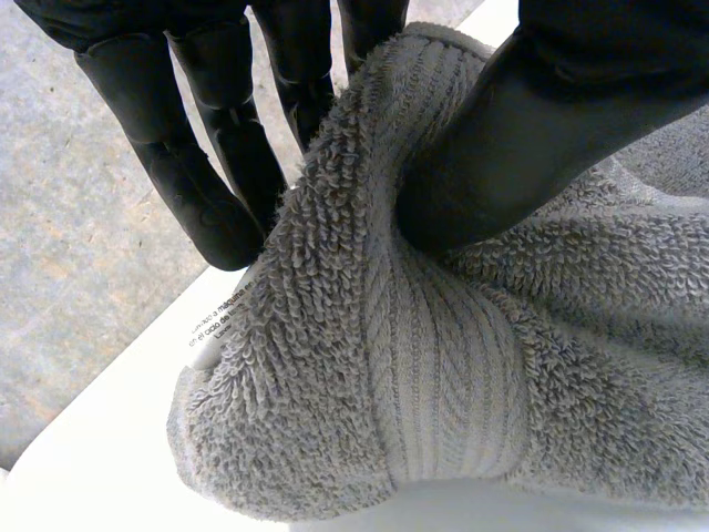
Which is nearer to the camera, would you say: the surface at 60,436 or the surface at 261,108?
A) the surface at 261,108 B) the surface at 60,436

B)

What is the depth value of the surface at 142,358?
A) 344 millimetres B) 603 millimetres C) 1058 millimetres D) 1856 millimetres

B)

What's the depth to the surface at 121,440?
A) 1119 millimetres B) 469 millimetres C) 304 millimetres D) 725 millimetres

B)

